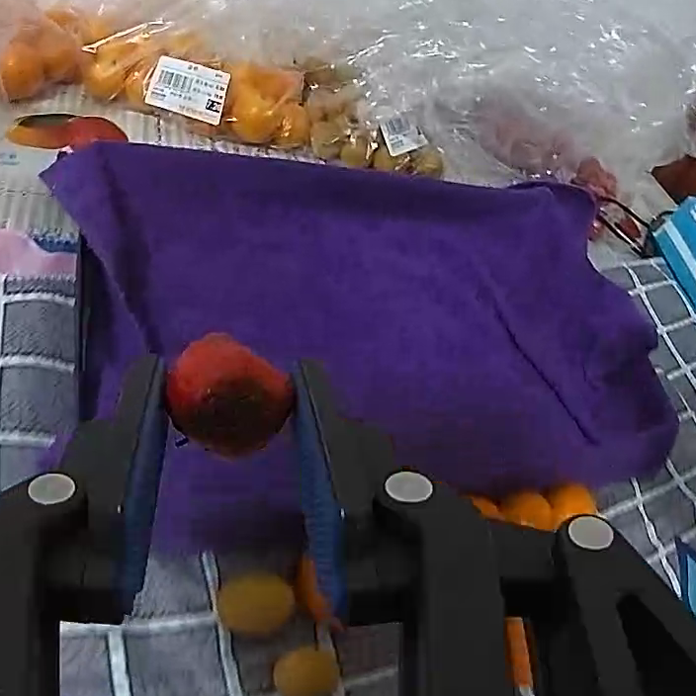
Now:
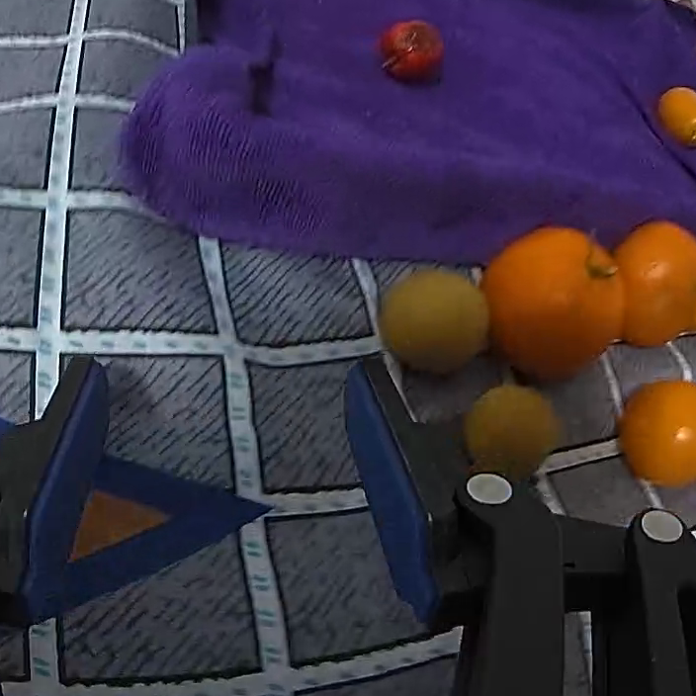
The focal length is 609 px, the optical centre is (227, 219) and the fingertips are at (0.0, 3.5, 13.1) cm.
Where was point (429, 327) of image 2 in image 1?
[246, 614]
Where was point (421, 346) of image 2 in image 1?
[245, 621]
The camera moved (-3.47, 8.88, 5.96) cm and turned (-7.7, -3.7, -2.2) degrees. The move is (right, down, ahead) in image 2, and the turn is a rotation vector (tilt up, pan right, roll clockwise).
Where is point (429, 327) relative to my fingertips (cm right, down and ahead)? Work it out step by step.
In image 1: (246, 614)
Lens distortion: too large to triangulate
Depth by eye ≈ 14.0 cm
Right of the camera ≈ 4.9 cm
Down from the camera ≈ 2.6 cm
Offset = (right, down, depth) - fingertips = (4.9, 2.6, 14.0) - (0.0, 3.5, 13.1) = (4.9, -0.9, 0.9) cm
If I closed now, would that point be between the fingertips? maybe
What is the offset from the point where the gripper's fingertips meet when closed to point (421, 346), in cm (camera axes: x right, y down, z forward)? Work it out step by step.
In image 1: (245, 621)
Lens distortion: too large to triangulate
Depth by eye ≈ 14.0 cm
Right of the camera ≈ 4.7 cm
Down from the camera ≈ 3.1 cm
Offset = (right, down, depth) - fingertips = (4.7, 3.1, 14.0) - (0.0, 3.5, 13.1) = (4.7, -0.4, 0.9) cm
If I closed now, would that point be between the fingertips? maybe
